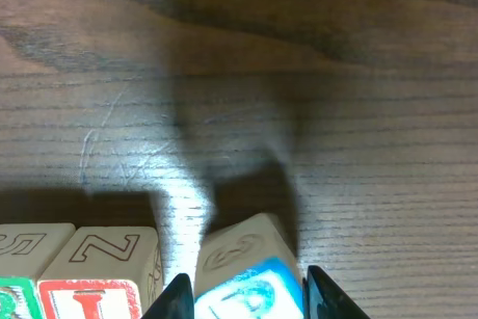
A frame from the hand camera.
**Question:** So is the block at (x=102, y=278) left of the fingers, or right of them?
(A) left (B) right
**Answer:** (A)

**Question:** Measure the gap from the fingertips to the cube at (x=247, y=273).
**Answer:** 0.008 meters

